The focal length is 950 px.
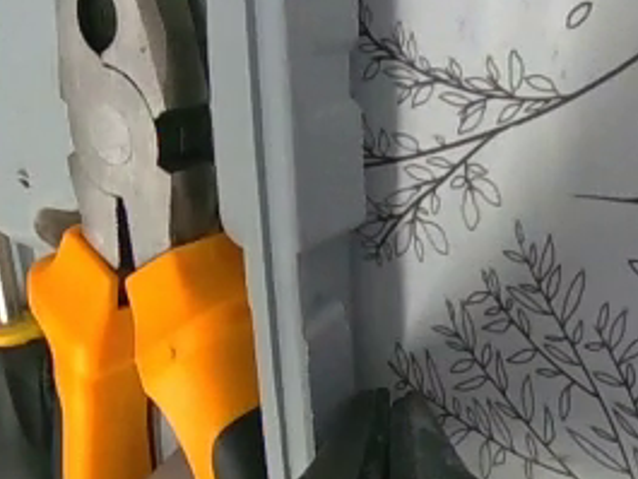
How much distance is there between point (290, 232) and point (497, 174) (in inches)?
1.16

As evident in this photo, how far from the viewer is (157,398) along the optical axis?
145 mm

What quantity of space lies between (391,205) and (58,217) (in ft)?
0.194

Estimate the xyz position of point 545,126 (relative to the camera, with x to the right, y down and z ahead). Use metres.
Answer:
(0.030, -0.015, 0.122)

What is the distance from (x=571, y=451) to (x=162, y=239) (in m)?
0.067

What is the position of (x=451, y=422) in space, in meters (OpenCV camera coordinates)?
(0.021, 0.029, 0.145)

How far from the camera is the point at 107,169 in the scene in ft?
0.471

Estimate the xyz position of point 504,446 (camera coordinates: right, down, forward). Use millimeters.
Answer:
(28, 31, 140)

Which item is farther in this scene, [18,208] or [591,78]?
[18,208]

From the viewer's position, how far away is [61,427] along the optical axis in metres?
0.167

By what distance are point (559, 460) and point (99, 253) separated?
78 mm

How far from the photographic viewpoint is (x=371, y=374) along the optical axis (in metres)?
0.153

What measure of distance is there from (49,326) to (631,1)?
10.3 centimetres

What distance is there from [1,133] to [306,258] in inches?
2.72

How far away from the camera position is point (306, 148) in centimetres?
12.4

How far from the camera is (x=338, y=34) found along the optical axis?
12.7 cm

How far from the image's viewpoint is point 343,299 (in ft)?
0.466

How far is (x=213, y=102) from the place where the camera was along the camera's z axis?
0.424ft

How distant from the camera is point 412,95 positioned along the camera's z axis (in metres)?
0.134

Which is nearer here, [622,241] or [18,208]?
[622,241]
